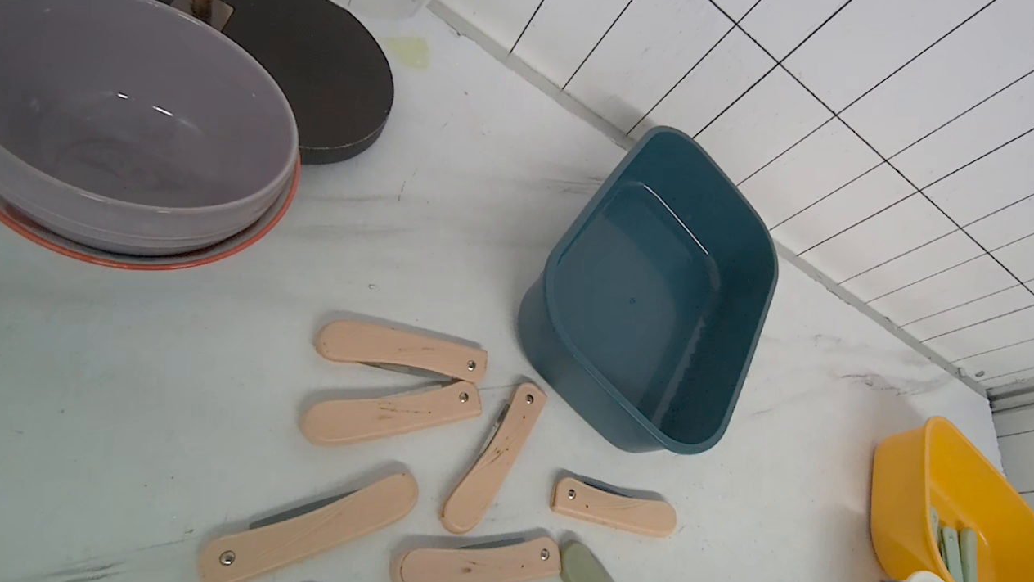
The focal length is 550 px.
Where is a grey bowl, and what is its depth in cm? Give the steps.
Location: (113, 116)
Opposite edges: (51, 230), (167, 5)
Span in the image = sqrt((167 - 51)^2 + (230 - 5)^2) = 253 px
True span ≈ 10.8 cm
Depth = focal length * true span / span in the image = 550 * 10.8 / 253 = 23.5 cm
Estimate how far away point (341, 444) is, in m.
0.290
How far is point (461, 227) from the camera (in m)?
0.385
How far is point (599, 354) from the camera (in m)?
0.414
